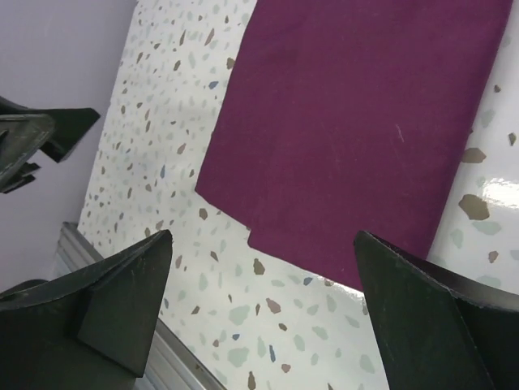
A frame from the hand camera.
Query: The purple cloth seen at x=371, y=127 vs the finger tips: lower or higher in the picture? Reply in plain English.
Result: The purple cloth seen at x=371, y=127 is higher in the picture.
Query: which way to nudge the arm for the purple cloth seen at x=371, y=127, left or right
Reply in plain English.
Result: The side of the gripper that the purple cloth seen at x=371, y=127 is on is the right.
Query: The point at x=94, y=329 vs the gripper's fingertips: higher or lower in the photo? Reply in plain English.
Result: In the photo, the point at x=94, y=329 appears lower than the gripper's fingertips.
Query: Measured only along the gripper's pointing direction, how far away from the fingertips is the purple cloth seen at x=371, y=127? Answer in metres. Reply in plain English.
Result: Along where the gripper points, the separation between its tips and the purple cloth seen at x=371, y=127 is 0.144 meters.
